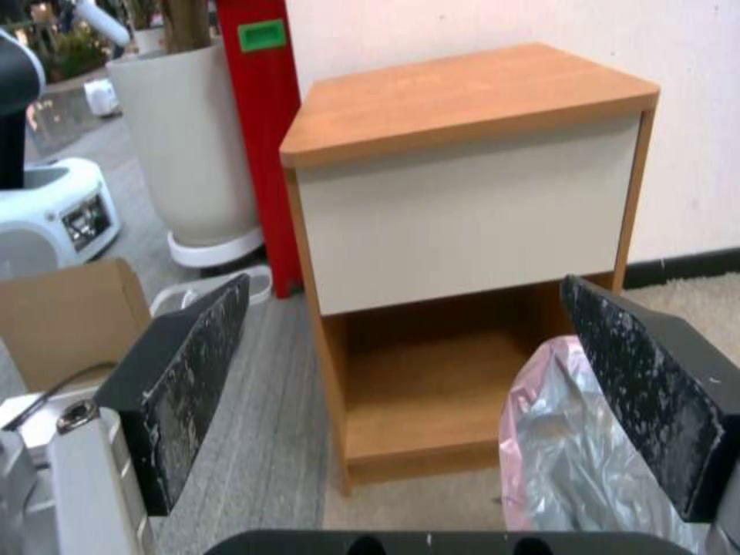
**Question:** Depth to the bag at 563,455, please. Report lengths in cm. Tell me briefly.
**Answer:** Measured from the camera, the bag at 563,455 is 29.3 cm away.

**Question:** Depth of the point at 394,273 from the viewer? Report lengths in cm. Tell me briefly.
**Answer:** In this image, the depth of the point at 394,273 is roughly 44.5 cm.

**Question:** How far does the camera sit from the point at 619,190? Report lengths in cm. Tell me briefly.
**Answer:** From the lens, the point at 619,190 is about 40.9 cm away.

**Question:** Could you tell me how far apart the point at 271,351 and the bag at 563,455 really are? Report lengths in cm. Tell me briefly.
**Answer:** Taking depth into account, the point at 271,351 and the bag at 563,455 are 71.5 cm apart.

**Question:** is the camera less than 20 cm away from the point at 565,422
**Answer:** No.

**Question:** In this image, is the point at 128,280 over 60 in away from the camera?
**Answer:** No.

